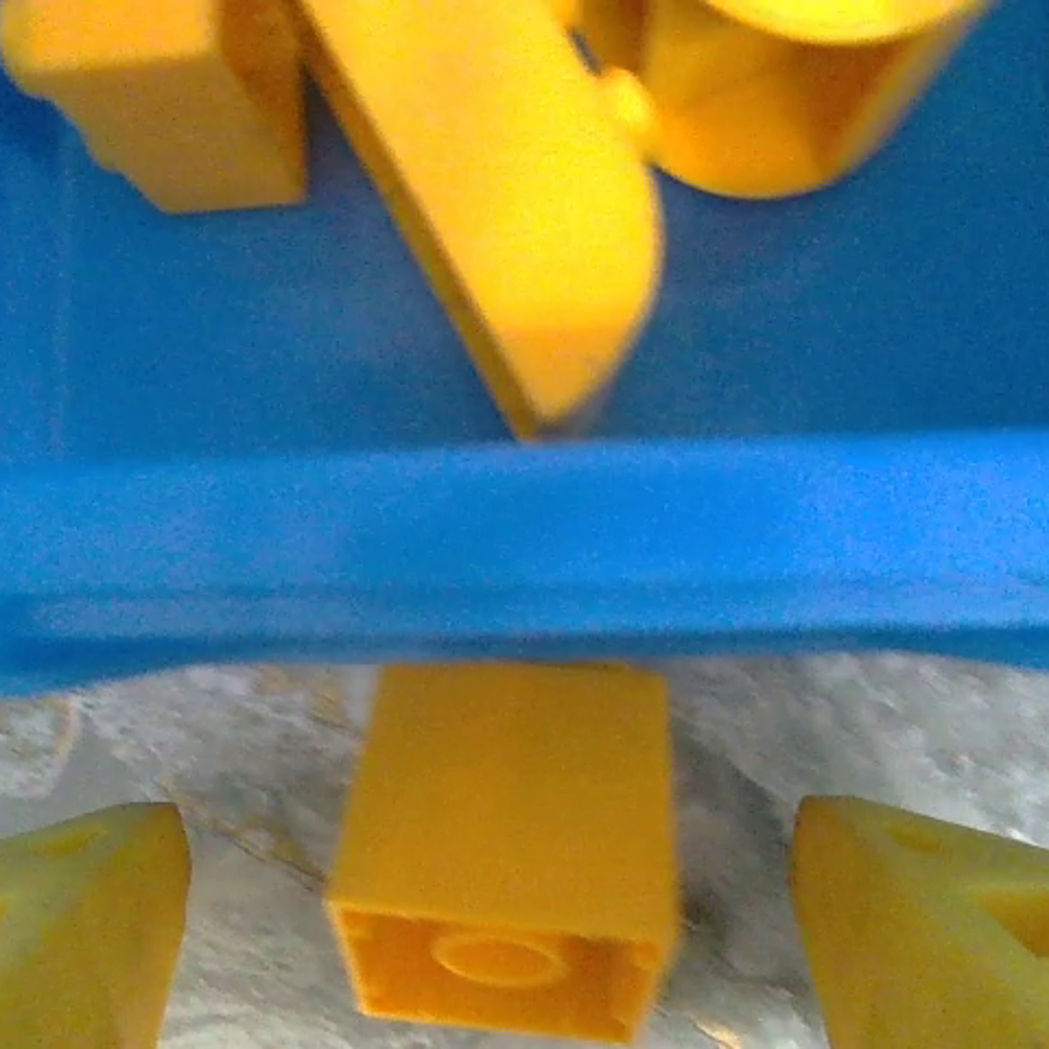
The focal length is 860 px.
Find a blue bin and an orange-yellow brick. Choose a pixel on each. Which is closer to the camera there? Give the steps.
Blue bin: pixel (464, 558), depth ~ 5.1 cm
Orange-yellow brick: pixel (508, 864), depth ~ 7.9 cm
Comparison: 5.1 < 7.9
Answer: blue bin
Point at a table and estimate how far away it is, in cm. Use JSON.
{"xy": [197, 765], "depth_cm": 11.0}
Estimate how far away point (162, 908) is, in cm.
8.8
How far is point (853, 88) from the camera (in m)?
0.087
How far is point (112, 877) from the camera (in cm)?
7.7
